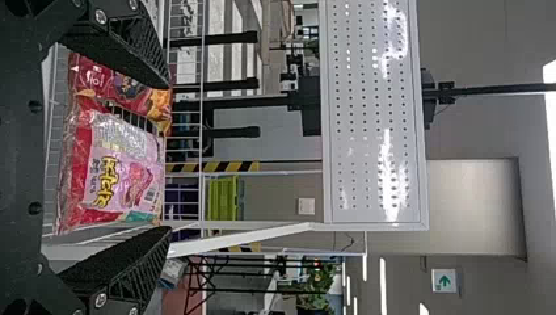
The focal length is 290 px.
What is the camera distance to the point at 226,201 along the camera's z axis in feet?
6.39

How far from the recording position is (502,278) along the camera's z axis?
219.8 cm

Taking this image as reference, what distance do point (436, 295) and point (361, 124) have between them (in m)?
3.17

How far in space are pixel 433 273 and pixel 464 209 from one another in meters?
1.16

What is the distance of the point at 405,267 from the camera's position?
3017mm

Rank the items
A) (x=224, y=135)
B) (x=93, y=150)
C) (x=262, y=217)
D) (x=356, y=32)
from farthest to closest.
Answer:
(x=262, y=217)
(x=224, y=135)
(x=356, y=32)
(x=93, y=150)

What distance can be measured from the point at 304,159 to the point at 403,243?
3.124 feet

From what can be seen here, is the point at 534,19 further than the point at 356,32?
Yes

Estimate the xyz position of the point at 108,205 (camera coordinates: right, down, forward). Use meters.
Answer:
(-0.235, 0.066, 0.382)

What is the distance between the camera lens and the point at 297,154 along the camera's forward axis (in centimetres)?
226.7

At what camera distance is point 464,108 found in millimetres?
2744

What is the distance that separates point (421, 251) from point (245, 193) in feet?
4.50

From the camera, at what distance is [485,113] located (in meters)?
2.43

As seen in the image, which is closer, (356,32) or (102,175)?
(102,175)

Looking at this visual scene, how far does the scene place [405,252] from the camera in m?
2.06

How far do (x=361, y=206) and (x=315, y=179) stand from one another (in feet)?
5.49

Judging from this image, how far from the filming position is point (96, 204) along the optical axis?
363 millimetres

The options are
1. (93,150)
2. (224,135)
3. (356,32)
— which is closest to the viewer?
(93,150)

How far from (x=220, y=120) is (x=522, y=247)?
2.42 meters

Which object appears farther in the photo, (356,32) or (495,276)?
(495,276)

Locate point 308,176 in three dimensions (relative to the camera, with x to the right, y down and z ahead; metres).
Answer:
(0.205, 0.157, 2.208)

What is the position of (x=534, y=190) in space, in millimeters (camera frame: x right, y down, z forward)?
(1693, 233, 1896)

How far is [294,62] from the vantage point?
9382 millimetres
